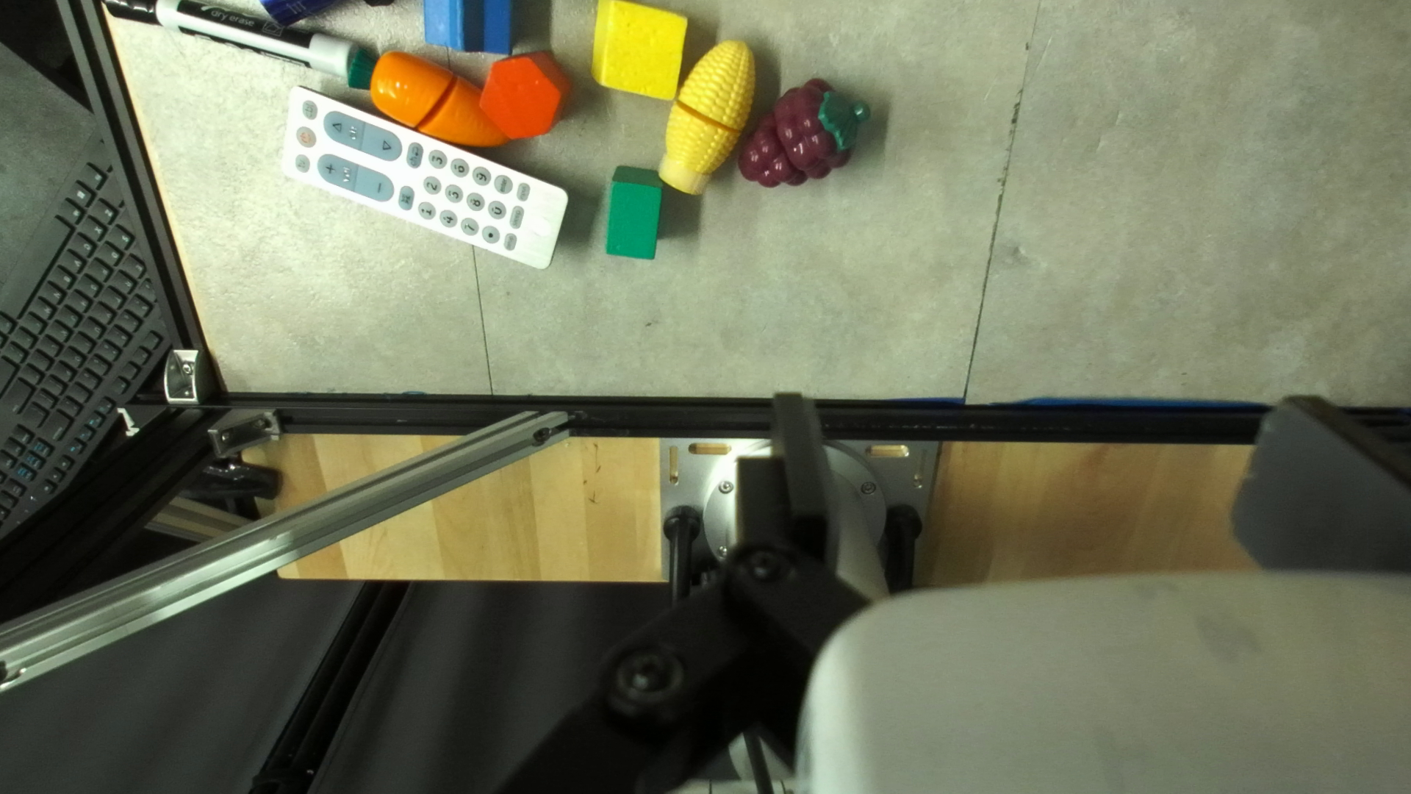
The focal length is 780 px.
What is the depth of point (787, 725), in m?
0.11
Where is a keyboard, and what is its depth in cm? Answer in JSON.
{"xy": [85, 342], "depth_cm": 63.8}
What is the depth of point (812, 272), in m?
0.47
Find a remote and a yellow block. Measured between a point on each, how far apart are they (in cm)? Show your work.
Remote: at (364, 158), depth ~ 41.7 cm
Yellow block: at (639, 37), depth ~ 38.3 cm
Gap across the image ~ 15.7 cm
Depth gap = 41.7 - 38.3 = 3.4 cm
Total distance = sqrt(gap across the image**2 + depth gap**2) = sqrt(15.7**2 + 3.4**2) = 16.1 cm
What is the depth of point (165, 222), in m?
0.46
